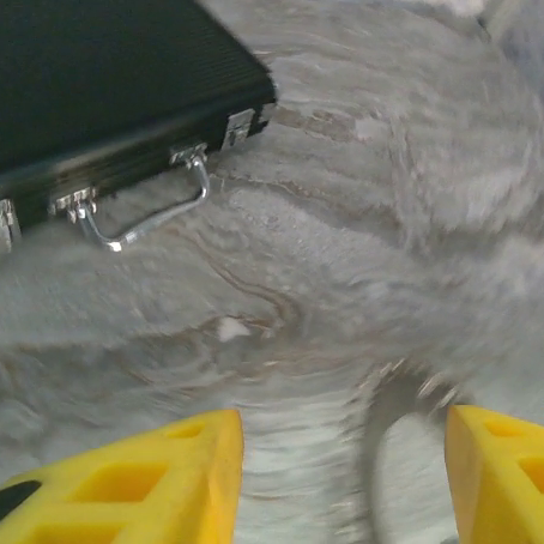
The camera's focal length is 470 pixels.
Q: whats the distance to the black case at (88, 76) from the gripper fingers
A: It measures 33.5cm.
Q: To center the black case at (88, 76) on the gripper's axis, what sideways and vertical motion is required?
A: It's 17.8cm left and 4.5cm up in the gripper's frame.
